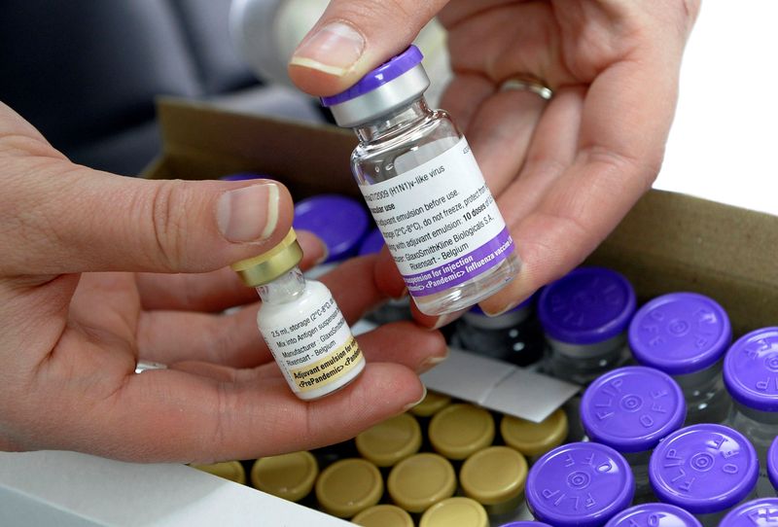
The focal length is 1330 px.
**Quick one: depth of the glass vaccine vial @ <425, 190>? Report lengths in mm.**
249mm

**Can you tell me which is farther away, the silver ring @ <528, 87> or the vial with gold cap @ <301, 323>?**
the silver ring

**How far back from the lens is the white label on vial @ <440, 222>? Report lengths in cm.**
25cm

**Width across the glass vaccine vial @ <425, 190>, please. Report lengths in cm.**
2cm

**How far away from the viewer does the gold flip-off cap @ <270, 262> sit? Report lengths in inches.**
10in

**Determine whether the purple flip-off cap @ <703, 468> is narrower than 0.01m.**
no

